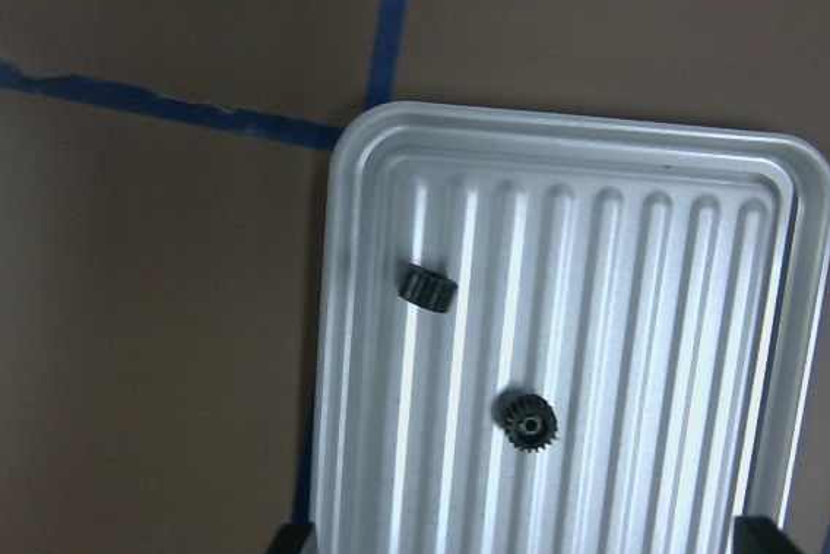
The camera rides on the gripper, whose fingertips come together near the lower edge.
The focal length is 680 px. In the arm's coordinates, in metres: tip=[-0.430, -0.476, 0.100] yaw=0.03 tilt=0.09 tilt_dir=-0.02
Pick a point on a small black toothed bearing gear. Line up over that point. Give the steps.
Small black toothed bearing gear: pixel (531, 423)
Spot straight below the gripper: (477, 407)
Error right in the picture ≈ 0.021 m
Error up in the picture ≈ -0.008 m
Picture right, in the arm's axes = (cos(yaw), sin(yaw)) = (cos(0.03), sin(0.03)) = (1.000, 0.030)
Picture up, in the arm's axes = (-sin(yaw), cos(yaw)) = (-0.030, 1.000)
Move = error right * picture right + error up * picture up = 0.021 * (1.000, 0.030) + (-0.008) * (-0.030, 1.000) = (0.021, -0.007) m
Target = tip + move = (-0.430, -0.476) + (0.021, -0.007) = (-0.409, -0.483) m
Length of the move = sqrt(0.021^2 + (-0.007)^2) = 0.022 m
Lined up already (within 0.02 m)? 0.022 >= 0.02, so no
